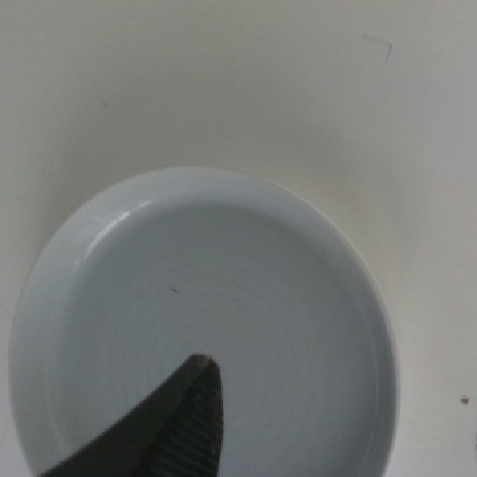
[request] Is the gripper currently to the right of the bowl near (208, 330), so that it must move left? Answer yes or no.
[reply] yes
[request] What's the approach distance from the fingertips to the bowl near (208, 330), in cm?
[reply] 13.9 cm
